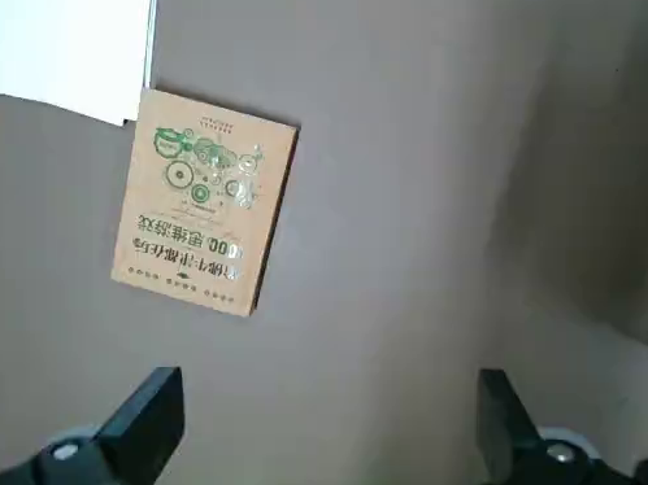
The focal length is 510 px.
Distance from the claw tips to the tan book at pixel 209,166 is estimated at 44.1 centimeters.
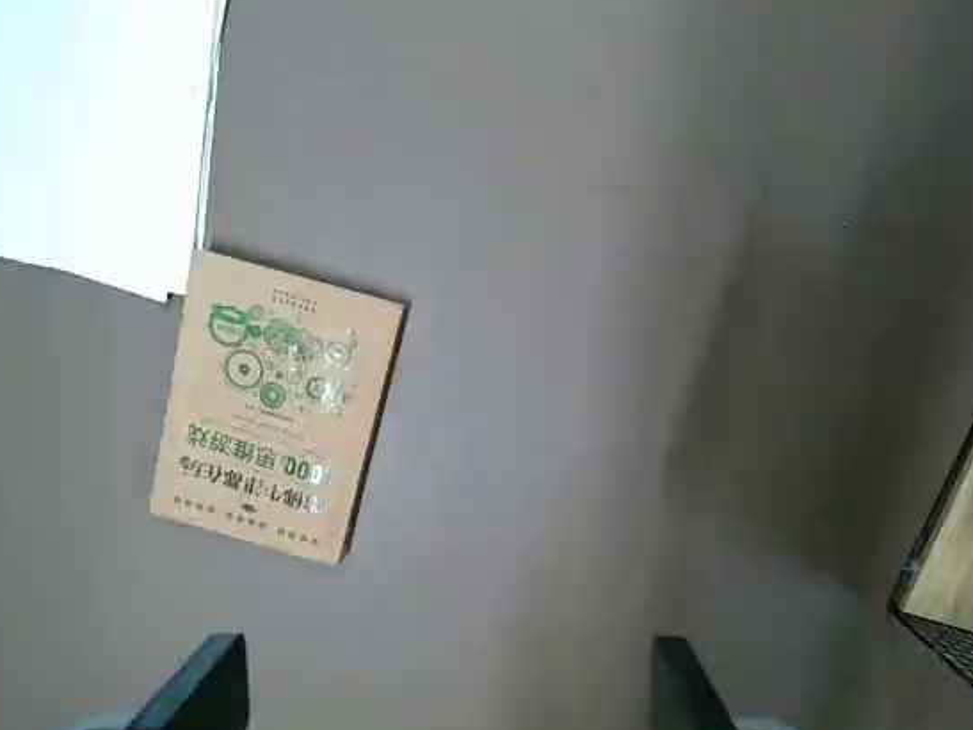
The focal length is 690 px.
Distance from the claw tips to the tan book at pixel 283,358 is estimated at 44.0 centimeters.
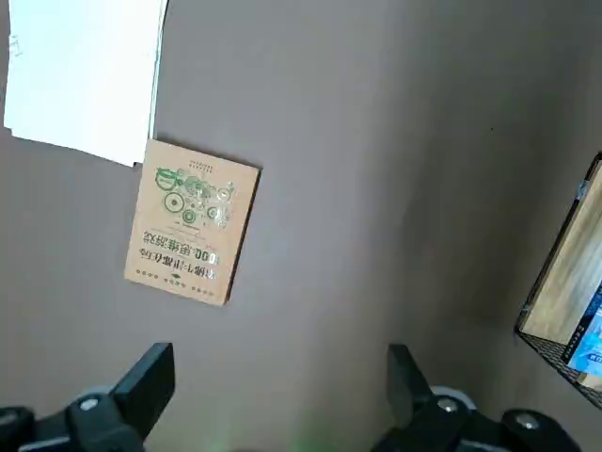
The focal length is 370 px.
Distance from the claw tips to the tan book at pixel 195,195 is estimated at 43.9 centimeters.
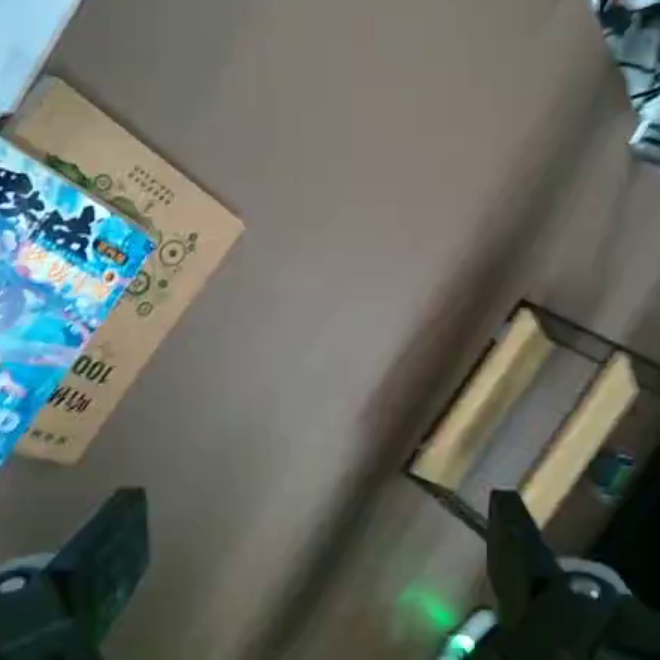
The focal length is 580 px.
Distance from the claw tips to the tan book at pixel 55,126 is estimated at 29.4 centimeters.
